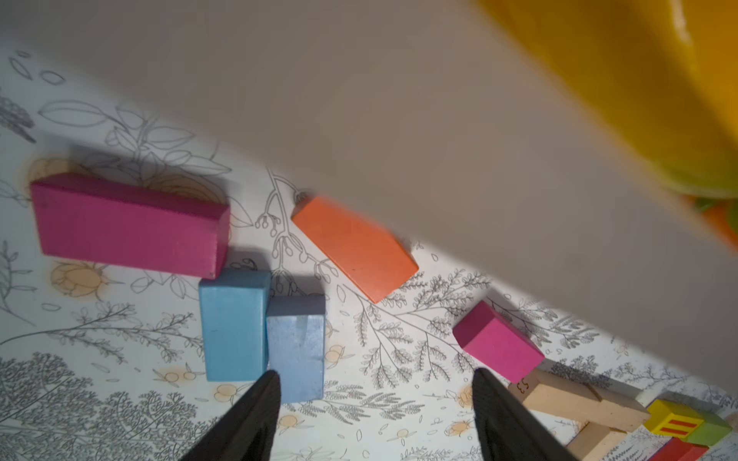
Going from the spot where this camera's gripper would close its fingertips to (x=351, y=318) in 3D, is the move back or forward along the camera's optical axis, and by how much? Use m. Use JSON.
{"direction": "forward", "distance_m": 0.057}

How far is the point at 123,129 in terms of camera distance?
10.0 cm

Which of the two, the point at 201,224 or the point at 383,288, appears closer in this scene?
the point at 201,224

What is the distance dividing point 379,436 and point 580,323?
17.1 cm

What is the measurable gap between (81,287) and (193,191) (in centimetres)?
7.1

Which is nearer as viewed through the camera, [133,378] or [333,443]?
[133,378]

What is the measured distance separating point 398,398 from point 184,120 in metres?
0.200

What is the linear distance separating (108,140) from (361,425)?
8.40 inches

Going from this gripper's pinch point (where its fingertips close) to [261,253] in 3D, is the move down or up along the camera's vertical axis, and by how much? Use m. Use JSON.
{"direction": "up", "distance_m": 0.039}

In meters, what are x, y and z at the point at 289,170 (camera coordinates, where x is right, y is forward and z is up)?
(-0.037, 0.116, 0.025)

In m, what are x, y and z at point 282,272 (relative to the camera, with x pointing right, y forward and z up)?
(-0.047, 0.135, -0.021)

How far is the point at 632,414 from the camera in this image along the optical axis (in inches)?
8.88

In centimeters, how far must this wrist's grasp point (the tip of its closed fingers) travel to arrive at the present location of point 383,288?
4.2

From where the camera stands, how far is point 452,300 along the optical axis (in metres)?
0.160

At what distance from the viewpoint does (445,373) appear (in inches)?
7.27

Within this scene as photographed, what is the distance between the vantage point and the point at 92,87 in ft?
0.306

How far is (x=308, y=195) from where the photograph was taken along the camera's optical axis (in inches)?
4.68

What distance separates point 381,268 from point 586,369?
0.698ft

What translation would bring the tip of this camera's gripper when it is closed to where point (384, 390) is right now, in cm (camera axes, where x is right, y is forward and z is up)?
(0.8, 8.6, -5.5)

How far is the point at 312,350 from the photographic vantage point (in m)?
0.139

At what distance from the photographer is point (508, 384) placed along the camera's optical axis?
20.3cm

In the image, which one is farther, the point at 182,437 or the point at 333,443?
the point at 333,443

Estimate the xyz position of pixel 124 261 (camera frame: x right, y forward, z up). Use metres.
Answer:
(-0.101, 0.105, -0.012)

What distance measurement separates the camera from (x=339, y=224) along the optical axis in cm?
11.4

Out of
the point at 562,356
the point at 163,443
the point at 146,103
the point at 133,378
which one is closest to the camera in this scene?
the point at 146,103

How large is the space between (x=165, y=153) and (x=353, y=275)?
9.2 cm

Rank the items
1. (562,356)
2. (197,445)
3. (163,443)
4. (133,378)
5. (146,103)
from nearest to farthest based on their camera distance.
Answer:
(197,445)
(146,103)
(133,378)
(163,443)
(562,356)
